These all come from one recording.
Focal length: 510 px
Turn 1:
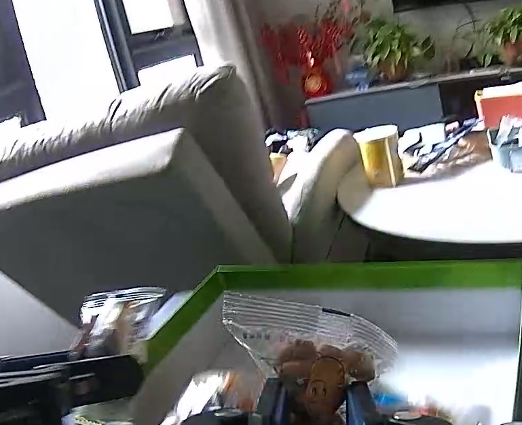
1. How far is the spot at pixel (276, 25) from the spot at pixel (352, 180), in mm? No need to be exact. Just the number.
1760
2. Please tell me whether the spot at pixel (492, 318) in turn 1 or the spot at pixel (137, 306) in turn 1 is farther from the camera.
spot at pixel (492, 318) in turn 1
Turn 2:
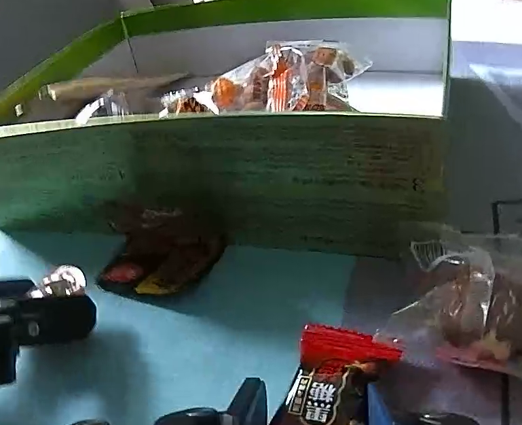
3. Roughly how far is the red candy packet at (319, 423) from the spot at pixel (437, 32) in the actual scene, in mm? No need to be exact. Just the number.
302
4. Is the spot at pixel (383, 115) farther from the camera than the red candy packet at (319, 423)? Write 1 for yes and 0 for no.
1
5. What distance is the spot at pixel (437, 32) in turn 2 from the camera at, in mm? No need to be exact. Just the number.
334
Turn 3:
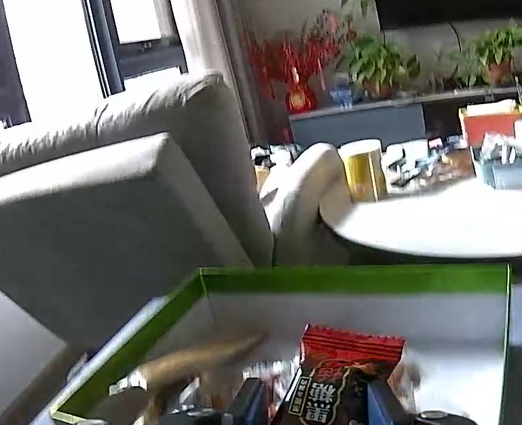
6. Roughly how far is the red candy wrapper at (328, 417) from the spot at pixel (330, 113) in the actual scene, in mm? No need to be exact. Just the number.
2466
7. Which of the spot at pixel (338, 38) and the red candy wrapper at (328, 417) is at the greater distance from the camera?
spot at pixel (338, 38)
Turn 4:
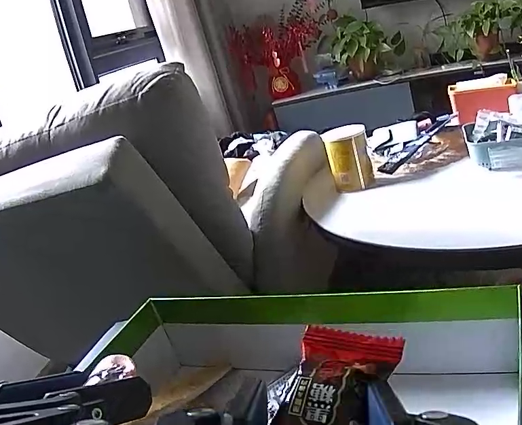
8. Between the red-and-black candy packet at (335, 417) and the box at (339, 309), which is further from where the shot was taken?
box
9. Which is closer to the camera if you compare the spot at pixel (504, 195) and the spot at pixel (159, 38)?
spot at pixel (504, 195)
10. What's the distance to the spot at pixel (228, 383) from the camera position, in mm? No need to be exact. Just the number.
370
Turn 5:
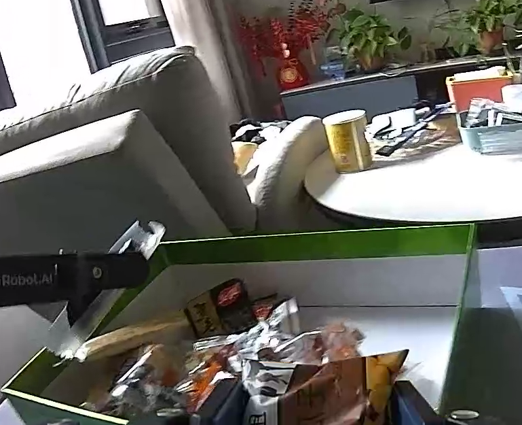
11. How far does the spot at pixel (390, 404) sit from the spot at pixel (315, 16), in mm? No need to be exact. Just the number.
2559
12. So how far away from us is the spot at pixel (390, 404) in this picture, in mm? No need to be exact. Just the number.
115
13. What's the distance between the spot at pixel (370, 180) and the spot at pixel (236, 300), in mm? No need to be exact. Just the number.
627
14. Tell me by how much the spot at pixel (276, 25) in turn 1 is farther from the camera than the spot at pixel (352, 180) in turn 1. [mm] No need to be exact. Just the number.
1478
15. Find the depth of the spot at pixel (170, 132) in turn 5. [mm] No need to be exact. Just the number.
729
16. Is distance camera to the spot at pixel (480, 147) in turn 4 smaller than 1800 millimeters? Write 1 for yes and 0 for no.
1
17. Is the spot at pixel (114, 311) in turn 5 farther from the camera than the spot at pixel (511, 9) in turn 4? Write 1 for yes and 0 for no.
0
